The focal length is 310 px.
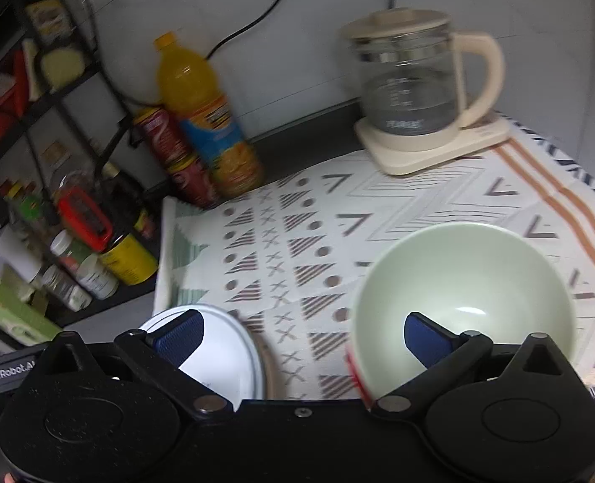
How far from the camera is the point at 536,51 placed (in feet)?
1.511

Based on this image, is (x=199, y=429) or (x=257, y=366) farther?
(x=257, y=366)

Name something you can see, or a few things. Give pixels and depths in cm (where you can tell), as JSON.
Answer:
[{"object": "cloth", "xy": [294, 246], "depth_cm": 39.1}, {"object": "black rack", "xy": [36, 112]}, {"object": "juice bottle", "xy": [206, 116], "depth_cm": 39.2}, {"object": "glass kettle", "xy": [410, 83]}, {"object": "bowls", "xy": [464, 296], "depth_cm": 22.6}]

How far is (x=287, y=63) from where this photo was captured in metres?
0.444

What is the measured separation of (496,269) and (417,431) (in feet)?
0.659

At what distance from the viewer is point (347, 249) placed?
35.9 cm

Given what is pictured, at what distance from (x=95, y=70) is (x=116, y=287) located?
13.72 inches

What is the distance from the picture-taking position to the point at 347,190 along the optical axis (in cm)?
42.0

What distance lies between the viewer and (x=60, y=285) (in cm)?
41.1

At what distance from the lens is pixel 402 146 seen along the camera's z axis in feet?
1.288

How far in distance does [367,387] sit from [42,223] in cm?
51.3

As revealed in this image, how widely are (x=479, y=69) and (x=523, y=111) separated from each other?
0.214 meters

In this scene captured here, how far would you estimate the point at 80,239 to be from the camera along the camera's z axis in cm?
40.3

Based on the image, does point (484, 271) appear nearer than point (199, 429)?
No

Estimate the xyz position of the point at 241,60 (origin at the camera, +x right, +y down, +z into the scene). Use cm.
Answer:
(-8.9, -28.4, 42.6)

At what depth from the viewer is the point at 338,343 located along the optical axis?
0.289 metres

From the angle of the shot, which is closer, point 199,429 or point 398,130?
point 199,429

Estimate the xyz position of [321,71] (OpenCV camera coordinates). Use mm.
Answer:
(39, -283, 464)
